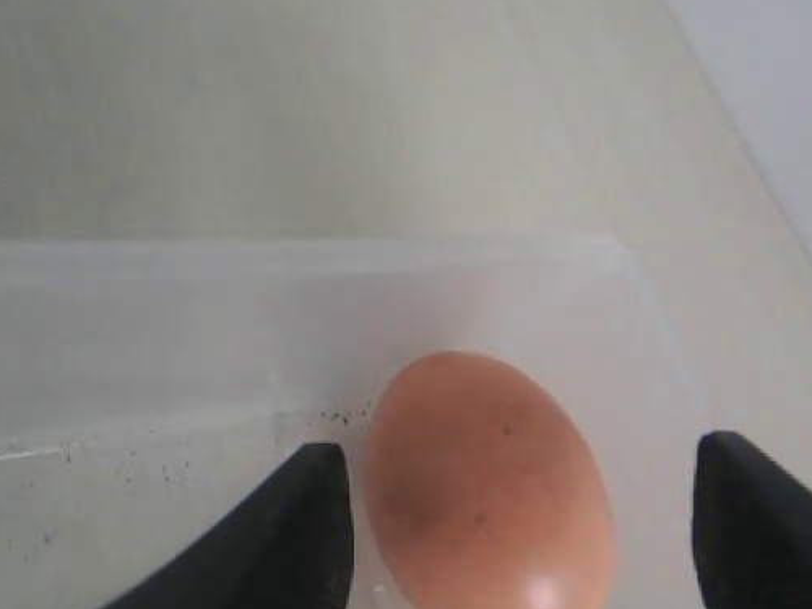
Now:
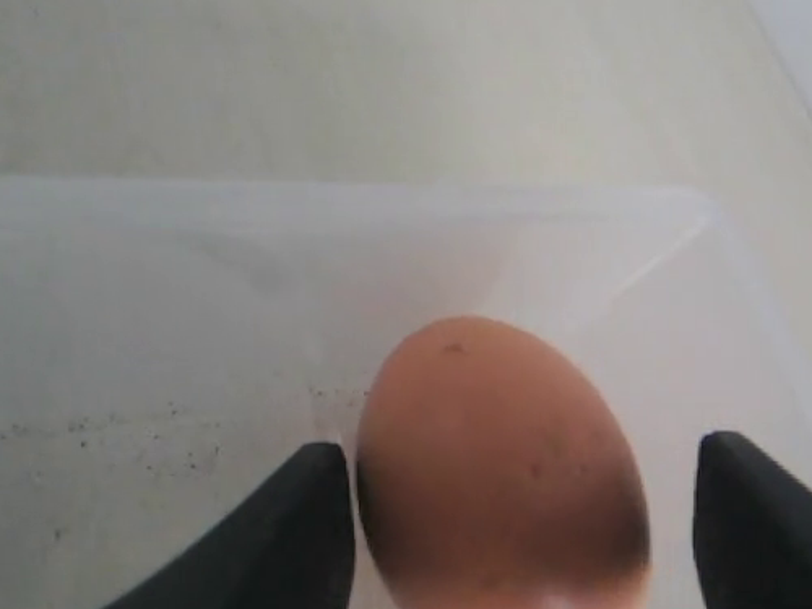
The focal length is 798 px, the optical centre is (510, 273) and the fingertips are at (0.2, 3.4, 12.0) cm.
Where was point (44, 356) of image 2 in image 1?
[37, 382]
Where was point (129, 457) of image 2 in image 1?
[109, 470]
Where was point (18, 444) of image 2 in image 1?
[12, 459]
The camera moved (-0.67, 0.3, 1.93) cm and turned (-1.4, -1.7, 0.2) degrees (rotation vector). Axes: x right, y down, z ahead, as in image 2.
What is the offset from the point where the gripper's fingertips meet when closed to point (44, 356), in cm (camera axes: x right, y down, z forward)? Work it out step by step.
Same point in image 1: (37, 382)
Lens distortion: small
Corrected for the turn = (37, 382) rotated by (1.4, 1.7, -0.2) degrees = (70, 362)
Disparity in x = 70 − 44 = 26 px
Pixels from centre = 70 − 510 = -440 px
Depth = (focal length × move right − pixels from centre × move ahead) ÷ disparity = (798 × (-0.67) − (-440) × 1.93) ÷ 26 = (-534.66 − (-849.2)) ÷ 26 = 314.54 ÷ 26 = 12.1 cm
Right of the camera = (x − centre x) × depth ÷ focal length = (44 − 510) × 12.1 ÷ 798 = -7.1 cm
Down from the camera = (y − centre y) × depth ÷ focal length = (356 − 273) × 12.1 ÷ 798 = 1.3 cm
From the fingertips = (right, down, depth) − fingertips = (-7.1, 1.3, 12.1) − (0.2, 3.4, 12.0) = (-7.3, -2.1, 0.1) cm
Would closing now pinch that exact spot? no
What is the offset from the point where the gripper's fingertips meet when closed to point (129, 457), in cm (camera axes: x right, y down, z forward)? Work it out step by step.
Same point in image 1: (109, 470)
Lens distortion: small, but the shift is too small to rely on once the turn is undone
Estimated depth ≈ 12.4 cm
Right of the camera = (x − centre x) × depth ÷ focal length = (129 − 510) × 12.4 ÷ 798 = -5.9 cm
Down from the camera = (y − centre y) × depth ÷ focal length = (457 − 273) × 12.4 ÷ 798 = 2.9 cm
From the fingertips = (right, down, depth) − fingertips = (-5.9, 2.9, 12.4) − (0.2, 3.4, 12.0) = (-6.1, -0.5, 0.4) cm
Would closing now pinch that exact spot? no
